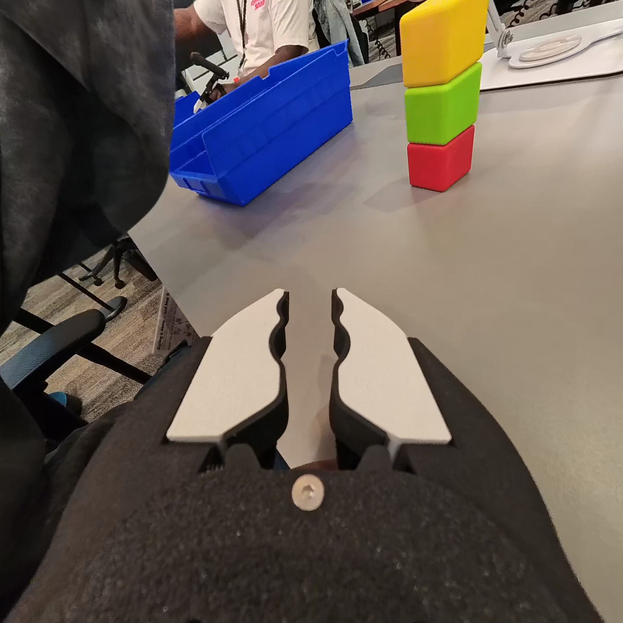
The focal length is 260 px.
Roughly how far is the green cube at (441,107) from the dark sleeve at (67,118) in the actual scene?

30.1cm.

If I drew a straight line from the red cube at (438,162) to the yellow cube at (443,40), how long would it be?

7.9cm.

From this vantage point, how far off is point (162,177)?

26.2cm.

